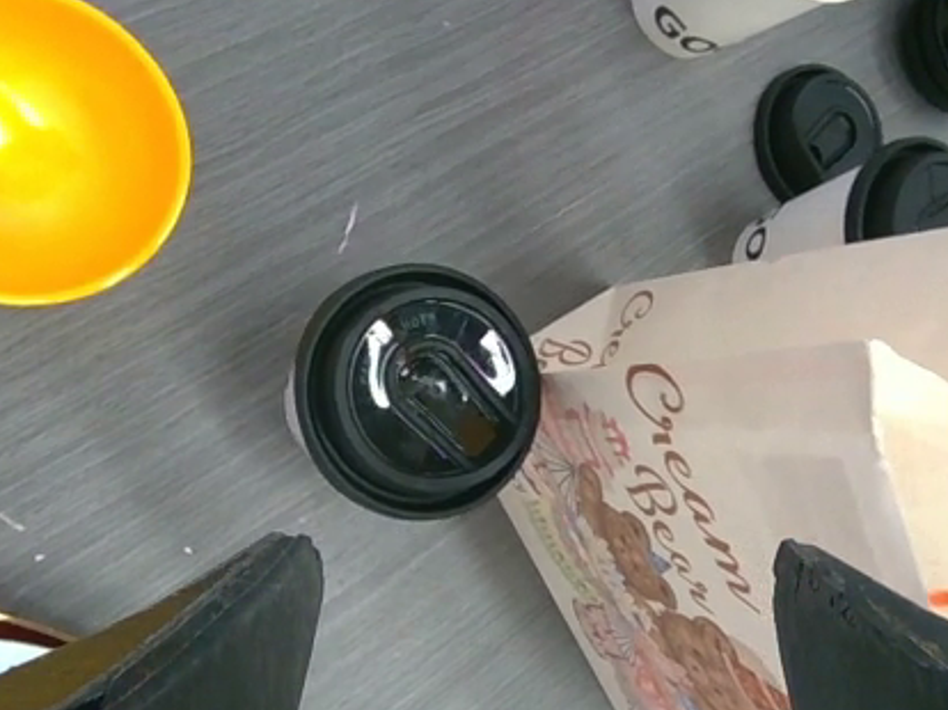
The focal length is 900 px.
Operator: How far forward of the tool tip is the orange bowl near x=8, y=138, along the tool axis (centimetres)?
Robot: 22 cm
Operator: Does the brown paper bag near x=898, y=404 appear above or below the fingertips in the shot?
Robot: Above
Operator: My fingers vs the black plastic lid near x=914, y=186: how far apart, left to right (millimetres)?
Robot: 163 mm right
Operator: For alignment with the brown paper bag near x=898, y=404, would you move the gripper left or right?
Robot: Right
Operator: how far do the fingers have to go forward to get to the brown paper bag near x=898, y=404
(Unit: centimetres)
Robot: 5 cm
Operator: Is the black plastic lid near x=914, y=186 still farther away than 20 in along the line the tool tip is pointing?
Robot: No
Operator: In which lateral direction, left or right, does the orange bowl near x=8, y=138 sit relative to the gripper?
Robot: Left
